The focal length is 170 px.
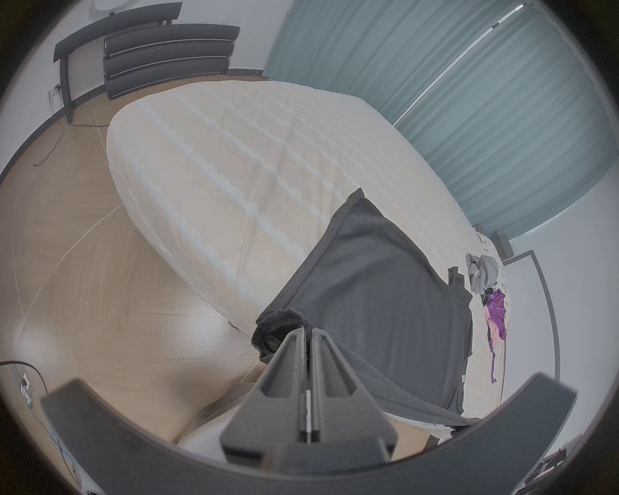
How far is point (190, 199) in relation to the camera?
176 millimetres

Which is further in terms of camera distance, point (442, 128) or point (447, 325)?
point (442, 128)

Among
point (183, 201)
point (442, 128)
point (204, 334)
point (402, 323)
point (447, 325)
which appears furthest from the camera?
point (442, 128)

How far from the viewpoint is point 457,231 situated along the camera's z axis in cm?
66.0

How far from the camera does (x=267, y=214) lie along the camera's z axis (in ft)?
0.707

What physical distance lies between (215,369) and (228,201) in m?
0.536

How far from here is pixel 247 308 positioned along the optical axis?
18.7 centimetres

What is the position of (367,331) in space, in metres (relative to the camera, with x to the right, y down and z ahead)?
(0.080, 0.115, 0.207)

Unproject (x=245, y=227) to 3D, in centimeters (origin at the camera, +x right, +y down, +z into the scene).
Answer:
(-7.7, -2.5, 19.5)

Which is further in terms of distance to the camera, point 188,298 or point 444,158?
point 444,158

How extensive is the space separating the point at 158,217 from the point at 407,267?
435mm

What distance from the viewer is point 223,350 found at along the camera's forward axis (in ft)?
1.489

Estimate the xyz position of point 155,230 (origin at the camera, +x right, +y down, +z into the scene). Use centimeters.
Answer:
(-23.6, -2.7, 20.1)

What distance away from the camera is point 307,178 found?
11.04 inches

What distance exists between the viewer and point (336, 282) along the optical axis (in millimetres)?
215

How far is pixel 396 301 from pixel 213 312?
0.536 meters

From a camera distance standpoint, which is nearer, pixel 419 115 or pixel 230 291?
pixel 230 291

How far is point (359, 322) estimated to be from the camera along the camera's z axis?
207 mm

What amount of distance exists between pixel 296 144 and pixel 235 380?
69.1cm

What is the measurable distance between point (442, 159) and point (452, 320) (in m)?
1.552

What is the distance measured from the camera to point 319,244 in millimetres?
224

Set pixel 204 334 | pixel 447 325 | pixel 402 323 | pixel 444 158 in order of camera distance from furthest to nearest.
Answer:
pixel 444 158
pixel 204 334
pixel 447 325
pixel 402 323

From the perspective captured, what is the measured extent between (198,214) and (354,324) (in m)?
0.239
